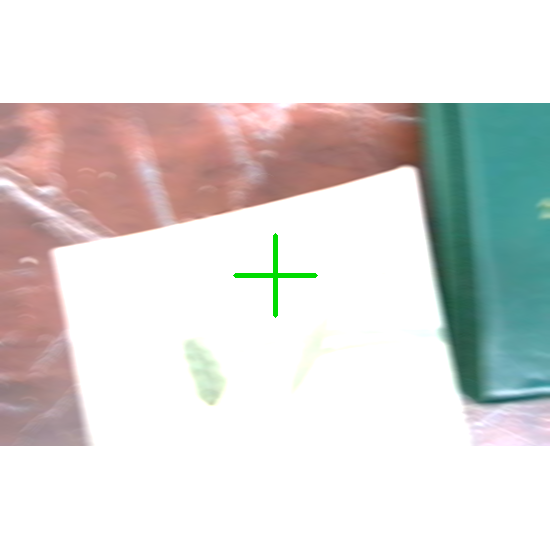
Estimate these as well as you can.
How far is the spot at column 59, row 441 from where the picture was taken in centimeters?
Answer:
about 14.3 centimeters
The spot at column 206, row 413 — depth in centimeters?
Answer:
about 9.8 centimeters
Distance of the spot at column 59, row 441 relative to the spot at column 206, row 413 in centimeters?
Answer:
about 7.5 centimeters
